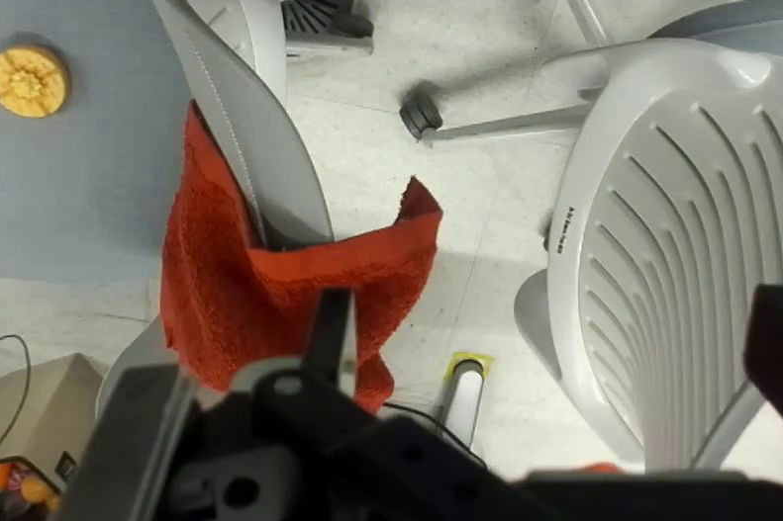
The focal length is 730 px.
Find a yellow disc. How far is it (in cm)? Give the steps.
Position in the image: (28, 80)
Edges: (28, 43), (28, 117)
Size in pixels = 117 - 43 = 74 px
Real size ~ 7.4 cm
Depth = focal length * real size / size in pixels = 730 * 7.4 / 74 = 73.0 cm
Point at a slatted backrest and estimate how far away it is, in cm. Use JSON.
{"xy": [684, 226], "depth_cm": 57.8}
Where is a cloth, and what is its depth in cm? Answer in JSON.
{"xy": [288, 288], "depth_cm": 35.6}
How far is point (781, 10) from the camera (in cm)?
67.4
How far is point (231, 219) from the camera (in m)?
0.396
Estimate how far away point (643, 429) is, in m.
0.668
